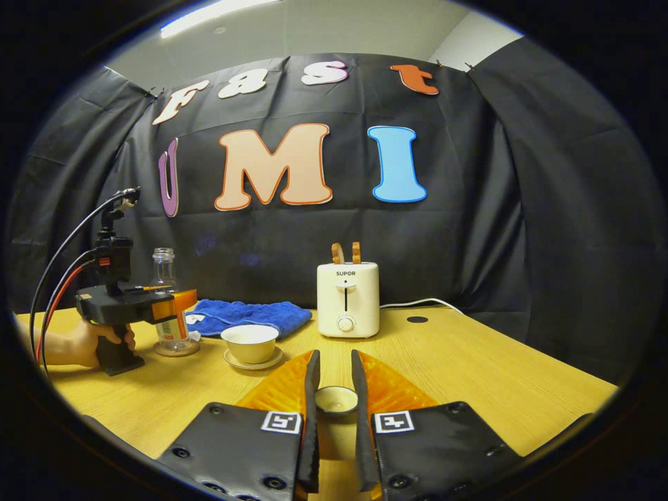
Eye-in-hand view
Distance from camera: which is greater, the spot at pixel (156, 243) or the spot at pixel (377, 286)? The spot at pixel (156, 243).
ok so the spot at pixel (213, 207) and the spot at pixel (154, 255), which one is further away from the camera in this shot The spot at pixel (213, 207).
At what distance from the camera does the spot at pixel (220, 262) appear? Roughly 68.8 cm.
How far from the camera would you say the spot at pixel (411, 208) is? Roughly 63.7 cm.
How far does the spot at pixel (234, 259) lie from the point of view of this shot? Roughly 68.4 cm.
